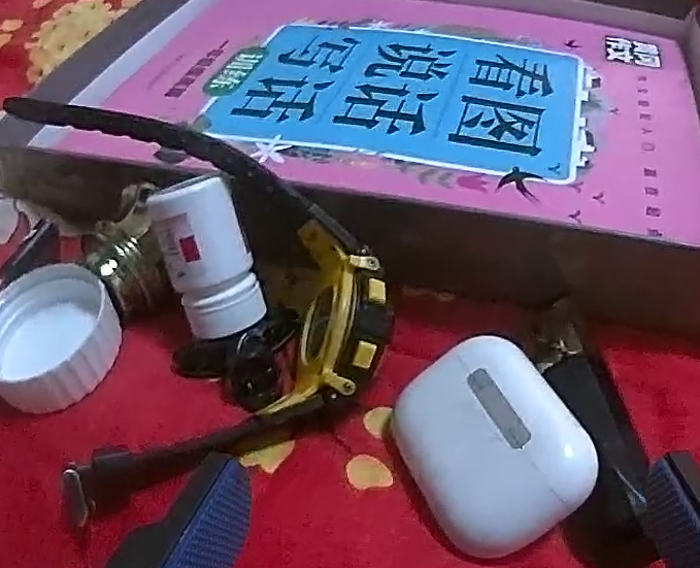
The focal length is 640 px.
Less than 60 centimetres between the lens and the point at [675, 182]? Yes
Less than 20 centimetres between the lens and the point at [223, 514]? Yes
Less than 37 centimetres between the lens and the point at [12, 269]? Yes
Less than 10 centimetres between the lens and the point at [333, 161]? No
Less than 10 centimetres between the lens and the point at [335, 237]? No
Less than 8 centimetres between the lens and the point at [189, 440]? No
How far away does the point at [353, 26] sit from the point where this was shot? About 33.8 centimetres
